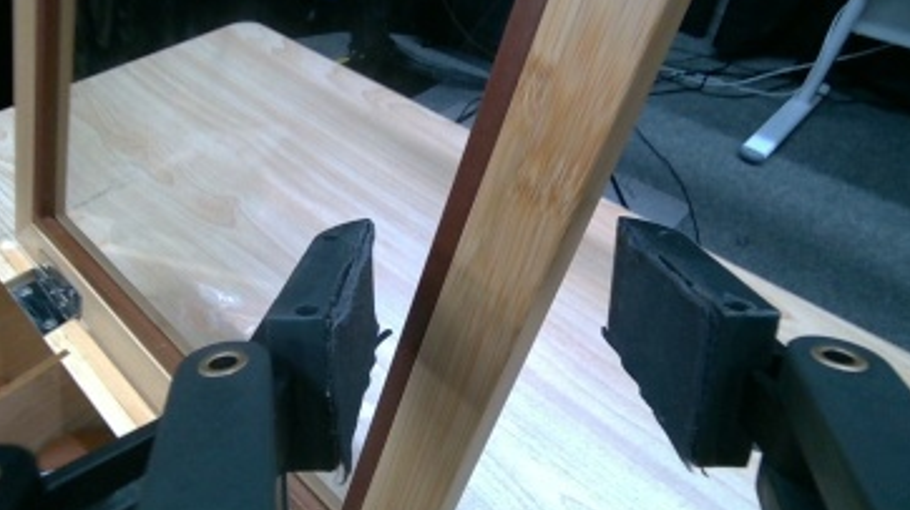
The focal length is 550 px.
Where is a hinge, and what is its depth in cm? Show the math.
Location: (49, 295)
Opposite edges: (25, 313), (67, 280)
Size in pixels = √((67 - 25)² + (313 - 280)²) = 53 px
Physical size ≈ 2.0 cm
Depth = focal length × physical size / size in pixels = 550 × 2.0 / 53 = 20.8 cm
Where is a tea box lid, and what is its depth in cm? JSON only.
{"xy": [544, 172], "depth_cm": 9.1}
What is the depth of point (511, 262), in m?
0.10
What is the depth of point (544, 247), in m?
0.09
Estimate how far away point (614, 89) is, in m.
0.08
